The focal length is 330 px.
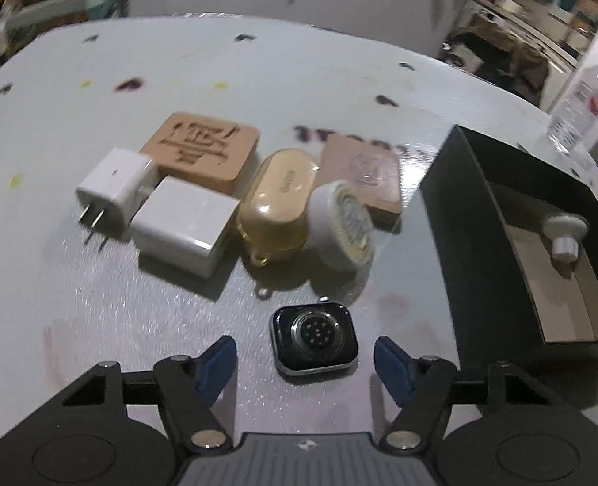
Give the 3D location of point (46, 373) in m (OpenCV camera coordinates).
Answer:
(-0.137, 0.067, 0.129)

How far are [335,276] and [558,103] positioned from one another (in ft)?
7.057

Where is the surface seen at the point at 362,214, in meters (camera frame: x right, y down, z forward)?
(0.039, -0.018, 0.199)

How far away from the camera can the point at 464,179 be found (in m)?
0.205

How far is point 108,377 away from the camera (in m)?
0.079

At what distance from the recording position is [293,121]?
29.2 centimetres

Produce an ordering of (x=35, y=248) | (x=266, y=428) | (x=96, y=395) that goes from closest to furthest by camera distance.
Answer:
(x=96, y=395)
(x=266, y=428)
(x=35, y=248)

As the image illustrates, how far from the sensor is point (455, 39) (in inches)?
37.11

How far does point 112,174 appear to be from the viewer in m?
0.182

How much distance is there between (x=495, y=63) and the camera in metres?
0.933

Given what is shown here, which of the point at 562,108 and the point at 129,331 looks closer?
the point at 129,331

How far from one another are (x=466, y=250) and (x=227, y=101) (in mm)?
246

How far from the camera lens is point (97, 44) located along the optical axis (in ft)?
1.162

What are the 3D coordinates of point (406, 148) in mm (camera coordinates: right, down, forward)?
(106, -94, 305)

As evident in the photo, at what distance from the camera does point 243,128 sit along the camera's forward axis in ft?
0.782

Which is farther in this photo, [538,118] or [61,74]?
[538,118]

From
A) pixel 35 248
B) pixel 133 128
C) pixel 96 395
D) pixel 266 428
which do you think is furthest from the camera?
pixel 133 128

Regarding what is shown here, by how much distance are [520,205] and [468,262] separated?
0.515 feet

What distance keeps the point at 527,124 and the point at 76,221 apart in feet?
2.200

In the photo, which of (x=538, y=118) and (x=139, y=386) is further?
(x=538, y=118)

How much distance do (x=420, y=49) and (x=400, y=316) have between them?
1202 mm

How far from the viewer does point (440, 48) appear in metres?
1.014

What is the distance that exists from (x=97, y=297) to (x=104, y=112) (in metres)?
0.197
